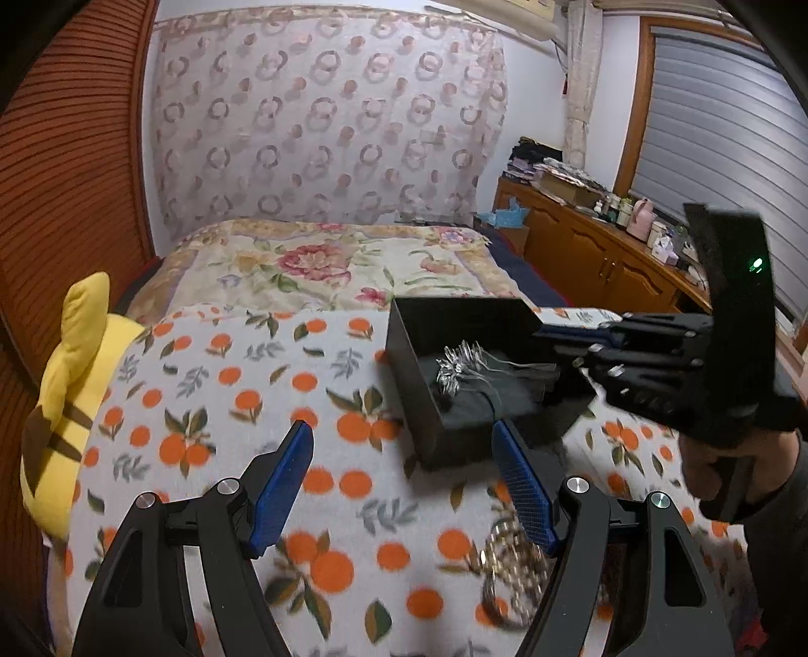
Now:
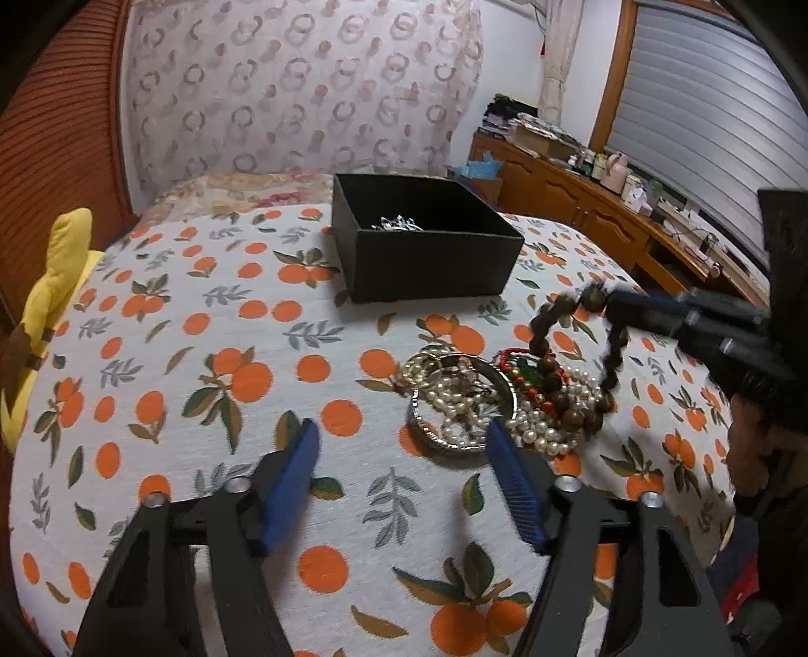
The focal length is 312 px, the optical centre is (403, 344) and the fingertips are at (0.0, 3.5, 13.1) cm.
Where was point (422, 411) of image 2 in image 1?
[494, 588]
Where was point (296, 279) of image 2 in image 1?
[359, 436]
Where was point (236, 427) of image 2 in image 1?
[325, 618]
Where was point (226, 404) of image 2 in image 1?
[311, 594]
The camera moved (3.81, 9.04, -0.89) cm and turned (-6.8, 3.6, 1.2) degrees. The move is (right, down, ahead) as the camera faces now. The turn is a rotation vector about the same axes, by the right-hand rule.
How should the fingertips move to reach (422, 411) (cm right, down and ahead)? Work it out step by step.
Match in image 1: (494, 588)
Lens distortion: too large to triangulate
Estimated depth ≈ 16.6 cm
Right of the camera = (x - centre x) × depth / focal length = (422 - 403) × 16.6 / 312 = 1.0 cm
Down from the camera = (y - centre y) × depth / focal length = (411 - 344) × 16.6 / 312 = 3.6 cm
Offset = (right, down, depth) - fingertips = (1.0, 3.6, 16.6) - (0.0, 3.5, 13.1) = (1.0, 0.1, 3.5) cm
Would the fingertips close on that exact spot? no
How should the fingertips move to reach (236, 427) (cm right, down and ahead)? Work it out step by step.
Match in image 1: (325, 618)
Lens distortion: too large to triangulate
Estimated depth ≈ 13.7 cm
Right of the camera ≈ -8.5 cm
Down from the camera ≈ 4.2 cm
Offset = (right, down, depth) - fingertips = (-8.5, 4.2, 13.7) - (0.0, 3.5, 13.1) = (-8.5, 0.7, 0.6) cm
Would the fingertips close on that exact spot? no
